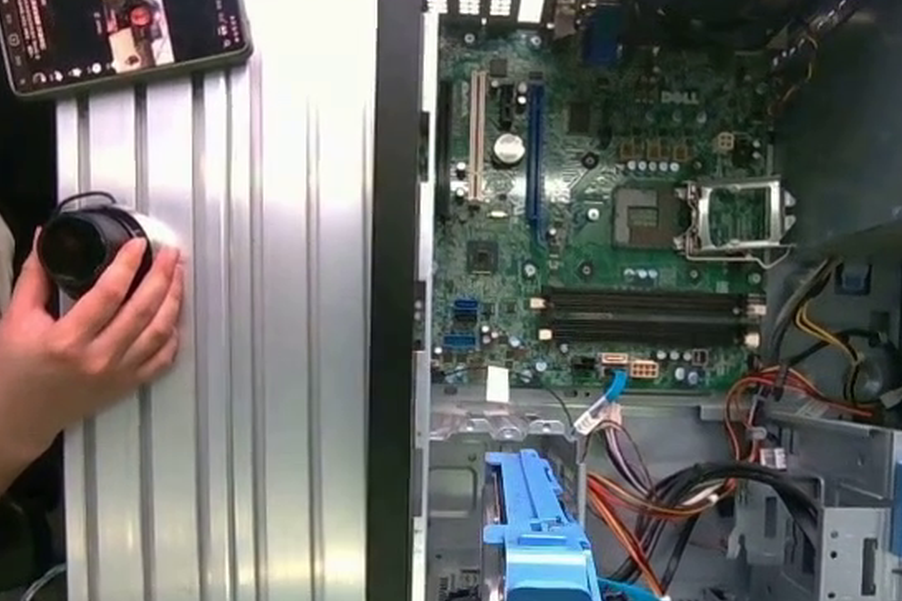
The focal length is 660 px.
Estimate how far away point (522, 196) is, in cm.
44.9
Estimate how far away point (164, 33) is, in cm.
44.2
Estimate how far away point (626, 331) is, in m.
0.452
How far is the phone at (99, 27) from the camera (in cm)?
45.0
